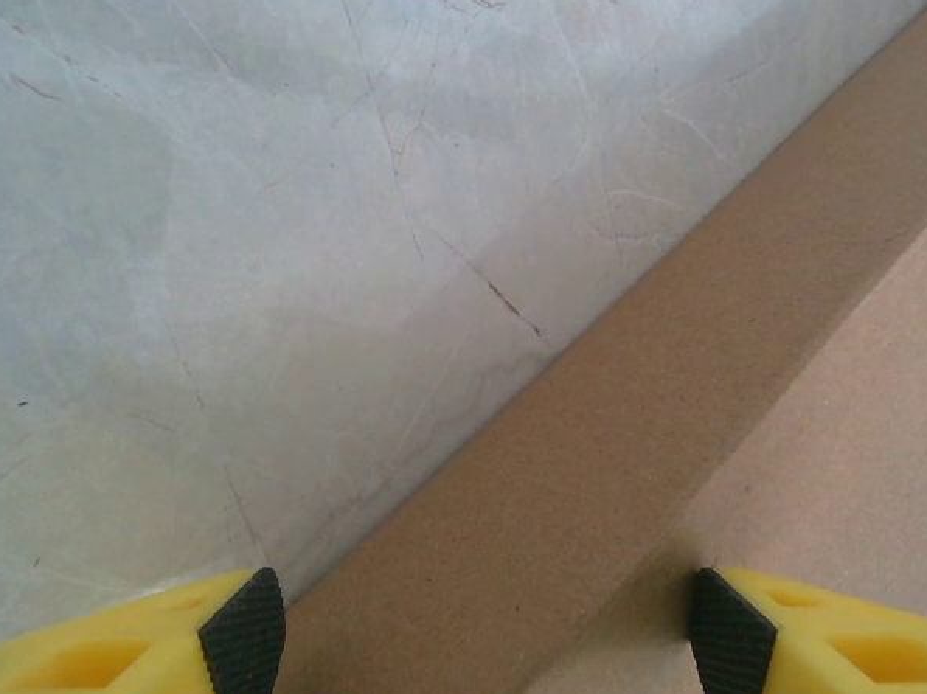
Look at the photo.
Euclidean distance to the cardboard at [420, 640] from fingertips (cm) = 1.2
